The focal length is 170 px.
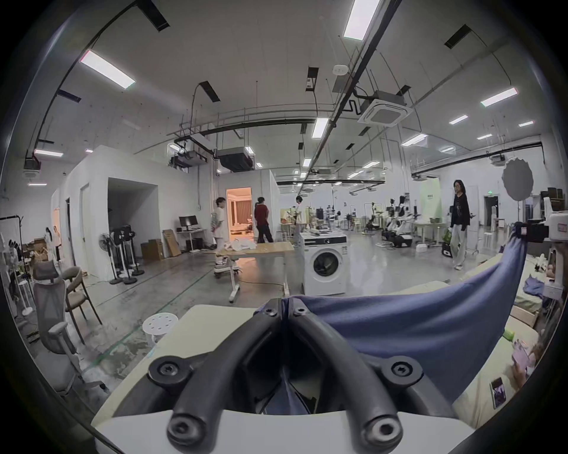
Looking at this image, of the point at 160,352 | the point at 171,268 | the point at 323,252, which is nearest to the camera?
the point at 160,352

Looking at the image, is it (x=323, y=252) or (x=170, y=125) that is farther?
(x=170, y=125)

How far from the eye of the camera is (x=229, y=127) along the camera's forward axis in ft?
13.55

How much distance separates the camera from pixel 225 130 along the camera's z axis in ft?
13.69

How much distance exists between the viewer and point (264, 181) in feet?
23.08

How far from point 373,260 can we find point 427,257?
1.48 meters

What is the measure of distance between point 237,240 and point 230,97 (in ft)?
17.65

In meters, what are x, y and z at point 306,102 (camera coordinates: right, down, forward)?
(0.838, -4.676, 5.129)

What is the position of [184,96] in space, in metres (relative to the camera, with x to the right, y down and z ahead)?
(-3.383, -4.426, 3.815)

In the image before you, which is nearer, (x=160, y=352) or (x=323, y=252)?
(x=160, y=352)

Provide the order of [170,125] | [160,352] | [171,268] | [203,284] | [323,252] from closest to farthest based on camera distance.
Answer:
1. [160,352]
2. [323,252]
3. [203,284]
4. [171,268]
5. [170,125]

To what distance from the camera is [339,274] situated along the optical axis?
217.9 cm

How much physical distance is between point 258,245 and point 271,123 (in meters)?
3.70

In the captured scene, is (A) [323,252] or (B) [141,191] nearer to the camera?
(A) [323,252]

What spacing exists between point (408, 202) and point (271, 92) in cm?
707.5

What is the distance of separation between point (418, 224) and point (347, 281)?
3.48 metres

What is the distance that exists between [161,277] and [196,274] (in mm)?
832

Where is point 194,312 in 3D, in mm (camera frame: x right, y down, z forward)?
(-601, 570, 923)

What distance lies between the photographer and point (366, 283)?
2494 millimetres

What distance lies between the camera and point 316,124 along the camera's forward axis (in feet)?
12.39

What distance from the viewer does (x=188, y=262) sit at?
165.14 inches

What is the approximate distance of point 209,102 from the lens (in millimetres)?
4537

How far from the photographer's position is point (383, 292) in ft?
6.88
